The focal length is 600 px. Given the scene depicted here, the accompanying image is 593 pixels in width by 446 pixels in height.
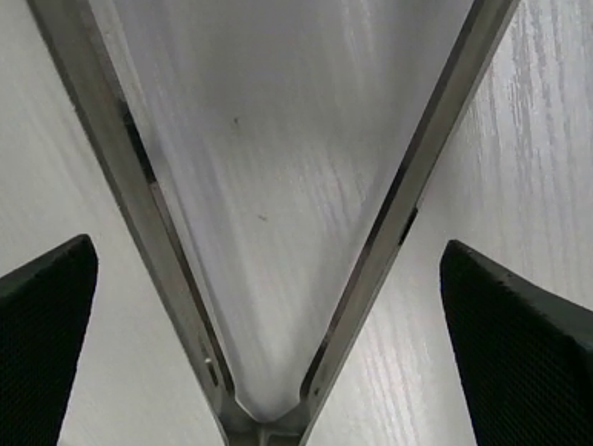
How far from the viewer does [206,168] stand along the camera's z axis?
0.522 feet

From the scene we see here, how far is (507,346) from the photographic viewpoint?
11.0 cm

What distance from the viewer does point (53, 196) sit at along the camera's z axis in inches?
6.60

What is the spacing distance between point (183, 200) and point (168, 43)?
44 mm

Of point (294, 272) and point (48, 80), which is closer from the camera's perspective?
point (48, 80)

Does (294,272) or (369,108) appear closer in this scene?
(369,108)

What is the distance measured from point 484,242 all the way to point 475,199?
0.047 feet

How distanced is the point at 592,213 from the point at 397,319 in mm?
62

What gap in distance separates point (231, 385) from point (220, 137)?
9.2 cm

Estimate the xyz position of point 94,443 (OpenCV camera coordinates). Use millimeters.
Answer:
(-77, 83, 230)

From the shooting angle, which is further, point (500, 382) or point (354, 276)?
point (354, 276)

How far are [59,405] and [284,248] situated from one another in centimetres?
7.3

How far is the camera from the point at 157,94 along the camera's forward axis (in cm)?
14.8

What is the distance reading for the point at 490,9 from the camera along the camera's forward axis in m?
0.13

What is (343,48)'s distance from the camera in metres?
0.14

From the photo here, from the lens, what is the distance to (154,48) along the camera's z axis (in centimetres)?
14.1

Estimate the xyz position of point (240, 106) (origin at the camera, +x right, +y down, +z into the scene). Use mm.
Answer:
(-14, -29, 149)

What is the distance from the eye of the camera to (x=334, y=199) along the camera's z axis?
16.2 cm

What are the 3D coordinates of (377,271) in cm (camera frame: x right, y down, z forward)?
(2.3, 1.4, 17.3)

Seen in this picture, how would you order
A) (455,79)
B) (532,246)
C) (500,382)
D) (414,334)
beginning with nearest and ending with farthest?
(500,382) < (455,79) < (532,246) < (414,334)

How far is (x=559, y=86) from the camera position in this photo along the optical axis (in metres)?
0.14

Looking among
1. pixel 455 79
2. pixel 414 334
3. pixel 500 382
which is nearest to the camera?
pixel 500 382

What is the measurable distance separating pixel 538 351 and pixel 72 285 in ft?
0.31
